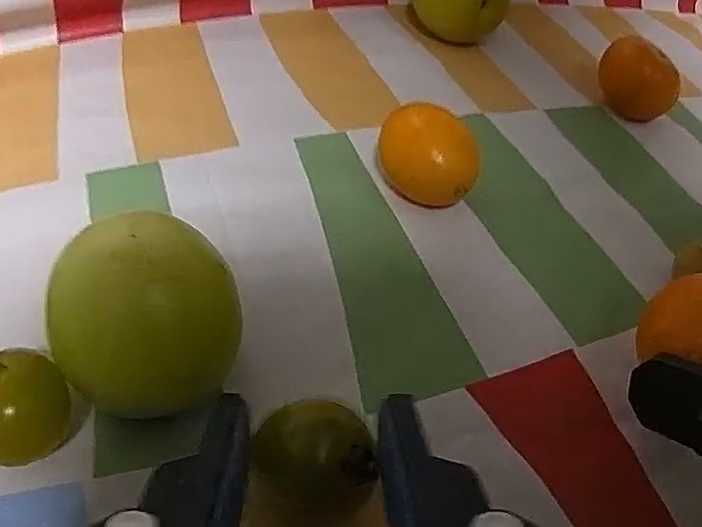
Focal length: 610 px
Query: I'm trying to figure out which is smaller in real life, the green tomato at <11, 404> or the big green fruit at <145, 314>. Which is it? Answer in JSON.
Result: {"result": "green tomato"}
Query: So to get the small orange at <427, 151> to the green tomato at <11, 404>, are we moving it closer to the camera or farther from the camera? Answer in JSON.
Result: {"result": "closer"}
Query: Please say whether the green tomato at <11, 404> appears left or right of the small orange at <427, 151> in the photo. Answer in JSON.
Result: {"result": "left"}
